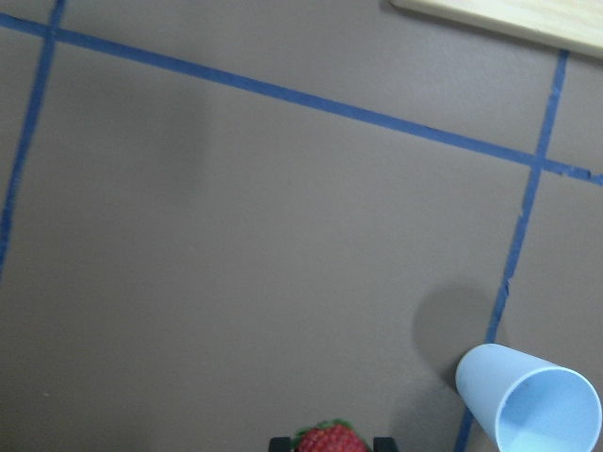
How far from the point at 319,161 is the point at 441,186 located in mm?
92

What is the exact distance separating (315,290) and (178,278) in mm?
98

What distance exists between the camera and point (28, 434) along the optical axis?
311 mm

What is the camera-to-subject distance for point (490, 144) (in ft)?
1.07

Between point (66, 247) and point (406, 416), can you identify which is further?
point (406, 416)

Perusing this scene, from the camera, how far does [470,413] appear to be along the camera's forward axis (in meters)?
0.33

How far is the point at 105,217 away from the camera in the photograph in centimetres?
30.7

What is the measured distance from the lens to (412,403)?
32.9 cm

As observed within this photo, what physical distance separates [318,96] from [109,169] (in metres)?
0.16

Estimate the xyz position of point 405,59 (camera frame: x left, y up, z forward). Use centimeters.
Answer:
(-7.5, 12.2, 31.6)

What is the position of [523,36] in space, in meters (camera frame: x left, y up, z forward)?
(-0.163, 0.142, 0.321)

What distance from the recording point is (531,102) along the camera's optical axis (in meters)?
0.32

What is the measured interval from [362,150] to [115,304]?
0.21 meters

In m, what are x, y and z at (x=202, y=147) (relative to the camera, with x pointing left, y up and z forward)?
(0.070, 0.057, 0.308)

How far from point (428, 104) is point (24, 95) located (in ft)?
0.93

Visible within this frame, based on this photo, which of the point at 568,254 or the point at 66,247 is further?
the point at 568,254

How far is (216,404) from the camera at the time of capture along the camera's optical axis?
1.045 feet

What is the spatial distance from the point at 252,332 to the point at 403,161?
6.54 inches

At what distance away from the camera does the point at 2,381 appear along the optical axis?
0.31 metres

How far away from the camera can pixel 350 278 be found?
1.054ft
